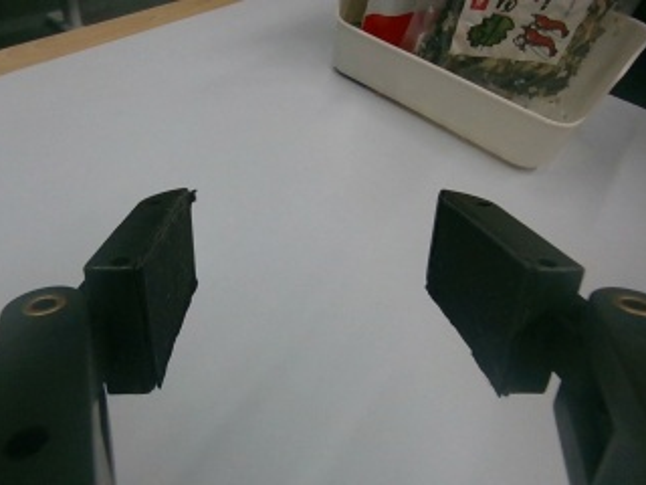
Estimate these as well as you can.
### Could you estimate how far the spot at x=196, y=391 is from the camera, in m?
0.20 metres

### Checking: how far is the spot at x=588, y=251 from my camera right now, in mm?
321 millimetres

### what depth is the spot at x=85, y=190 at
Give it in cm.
26 centimetres

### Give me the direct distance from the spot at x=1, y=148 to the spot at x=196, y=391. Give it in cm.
22 centimetres

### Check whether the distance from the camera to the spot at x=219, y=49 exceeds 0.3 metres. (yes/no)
yes

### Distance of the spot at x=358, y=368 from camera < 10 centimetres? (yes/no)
no

